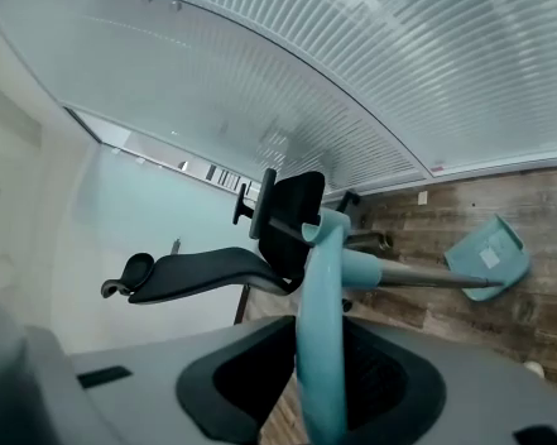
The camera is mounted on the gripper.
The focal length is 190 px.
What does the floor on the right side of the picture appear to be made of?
Wood or wood-effect planks

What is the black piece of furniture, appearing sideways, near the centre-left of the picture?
It is an office chair with a headrest and armrests.

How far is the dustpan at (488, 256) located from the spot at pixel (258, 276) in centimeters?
78.5

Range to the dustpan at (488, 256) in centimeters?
35.7

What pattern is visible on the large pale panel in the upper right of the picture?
Stripes

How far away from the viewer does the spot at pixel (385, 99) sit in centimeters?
42.7

